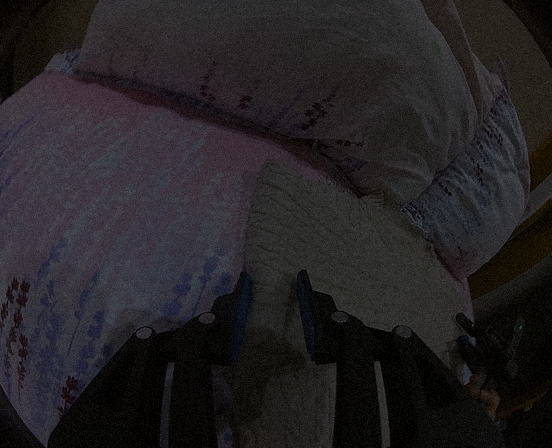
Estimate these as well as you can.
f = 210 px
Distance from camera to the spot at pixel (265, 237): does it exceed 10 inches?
No.
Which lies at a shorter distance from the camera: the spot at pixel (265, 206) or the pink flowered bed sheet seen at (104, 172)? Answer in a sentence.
Of the spot at pixel (265, 206) and the pink flowered bed sheet seen at (104, 172), the shallower in depth is the pink flowered bed sheet seen at (104, 172).
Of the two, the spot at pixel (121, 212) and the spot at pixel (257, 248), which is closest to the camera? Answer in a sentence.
Between the spot at pixel (121, 212) and the spot at pixel (257, 248), the one closer to the camera is the spot at pixel (121, 212).
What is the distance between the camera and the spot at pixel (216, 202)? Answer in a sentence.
The depth at the spot at pixel (216, 202) is 5.9 inches.
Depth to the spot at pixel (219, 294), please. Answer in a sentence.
In camera coordinates, the spot at pixel (219, 294) has a depth of 4.7 inches.
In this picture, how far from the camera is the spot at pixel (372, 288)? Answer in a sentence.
The range from the camera to the spot at pixel (372, 288) is 7.3 inches.
